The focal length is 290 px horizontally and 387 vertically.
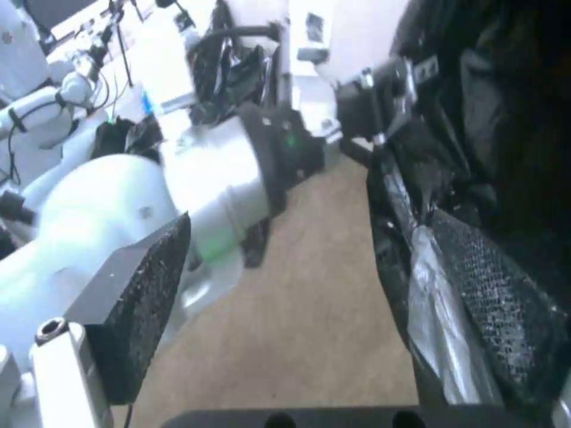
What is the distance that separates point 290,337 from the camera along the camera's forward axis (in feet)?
2.199

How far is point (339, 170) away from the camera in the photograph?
91.6 cm

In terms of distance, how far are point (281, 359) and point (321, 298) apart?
0.468 feet

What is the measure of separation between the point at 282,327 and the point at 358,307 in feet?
0.605

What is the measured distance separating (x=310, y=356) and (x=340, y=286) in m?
0.145

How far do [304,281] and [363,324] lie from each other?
0.559 feet

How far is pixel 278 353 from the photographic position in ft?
2.170

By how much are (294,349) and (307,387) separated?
73 millimetres

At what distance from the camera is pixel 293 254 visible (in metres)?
0.794

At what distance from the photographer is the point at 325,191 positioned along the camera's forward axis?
885mm

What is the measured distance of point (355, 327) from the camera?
0.639 m

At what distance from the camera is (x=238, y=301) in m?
0.773

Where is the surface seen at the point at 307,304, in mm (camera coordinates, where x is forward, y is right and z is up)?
(700, 51, -165)

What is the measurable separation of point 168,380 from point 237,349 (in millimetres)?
193

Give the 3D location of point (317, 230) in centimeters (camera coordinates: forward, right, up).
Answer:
(81.3, 8.6, -3.6)

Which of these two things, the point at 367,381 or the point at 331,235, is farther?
the point at 331,235

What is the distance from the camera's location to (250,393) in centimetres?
64.0

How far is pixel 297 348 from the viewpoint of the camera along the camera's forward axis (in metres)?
0.651

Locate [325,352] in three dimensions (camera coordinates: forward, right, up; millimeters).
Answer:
(629, 85, -227)
